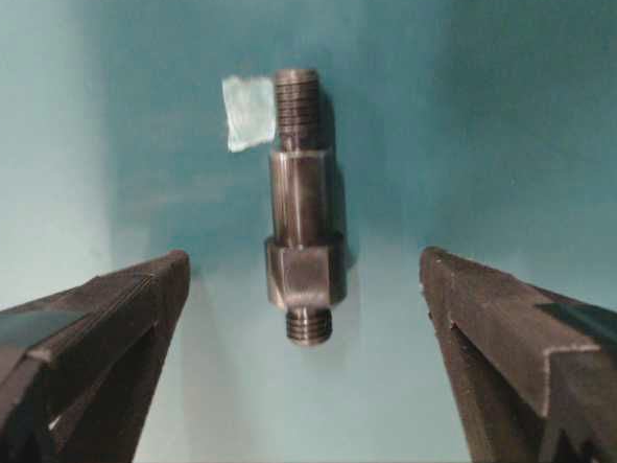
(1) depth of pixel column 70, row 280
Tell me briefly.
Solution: About 172mm from the camera.
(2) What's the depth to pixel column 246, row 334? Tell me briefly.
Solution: Close to 178mm.
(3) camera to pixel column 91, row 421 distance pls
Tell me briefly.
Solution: Around 119mm.
